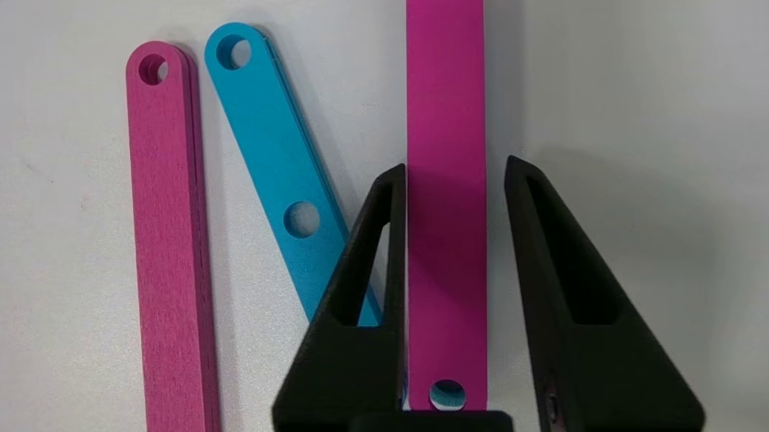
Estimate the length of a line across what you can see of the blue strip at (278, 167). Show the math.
True size ≈ 1.9 cm
Endpoints: (251, 178), (316, 152)
Size in the image = √((316 − 251)² + (178 − 152)²) = 70 px
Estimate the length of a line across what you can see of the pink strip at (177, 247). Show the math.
True size ≈ 2.0 cm
Endpoints: (135, 250), (209, 245)
Size in the image = √((209 − 135)² + (250 − 245)²) = 74 px
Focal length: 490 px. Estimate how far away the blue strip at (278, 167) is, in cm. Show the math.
Depth = focal length × true size ÷ size in the image = 490 × 1.9 ÷ 70 = 13.3 cm
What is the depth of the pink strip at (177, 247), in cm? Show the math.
Depth = focal length × true size ÷ size in the image = 490 × 2.0 ÷ 74 = 13.2 cm
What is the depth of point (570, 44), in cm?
13.1
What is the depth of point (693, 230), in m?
0.125
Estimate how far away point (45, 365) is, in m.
0.146
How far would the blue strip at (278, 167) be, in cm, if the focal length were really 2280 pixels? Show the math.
Depth = focal length × true size ÷ size in the image = 2280 × 1.9 ÷ 70 = 61.9 cm
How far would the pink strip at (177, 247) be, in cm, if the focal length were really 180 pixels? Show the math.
Depth = focal length × true size ÷ size in the image = 180 × 2.0 ÷ 74 = 4.9 cm
